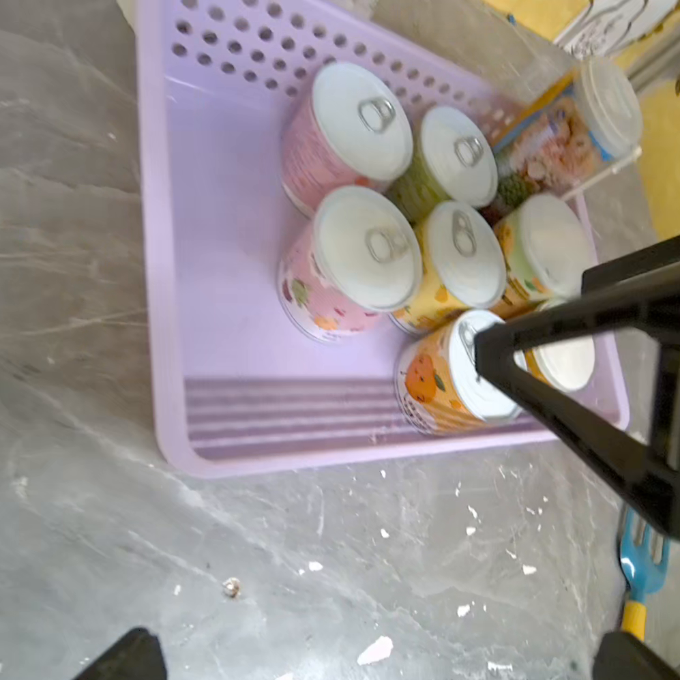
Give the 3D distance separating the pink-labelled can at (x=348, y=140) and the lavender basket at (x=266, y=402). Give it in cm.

16.4 cm

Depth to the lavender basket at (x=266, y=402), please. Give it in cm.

28.8 cm

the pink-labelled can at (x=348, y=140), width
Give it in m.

0.089 m

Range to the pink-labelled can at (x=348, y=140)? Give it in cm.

29.1 cm

